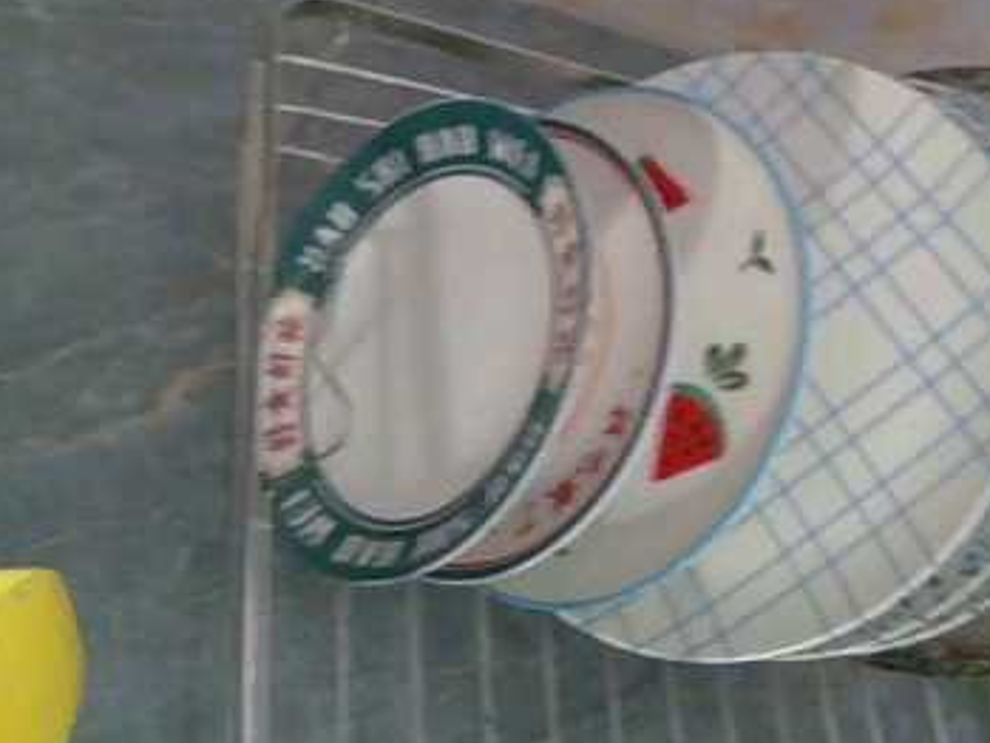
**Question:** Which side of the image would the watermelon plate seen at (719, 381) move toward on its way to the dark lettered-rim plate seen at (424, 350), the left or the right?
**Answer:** Left.

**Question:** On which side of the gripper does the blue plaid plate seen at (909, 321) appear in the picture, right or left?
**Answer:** Right.

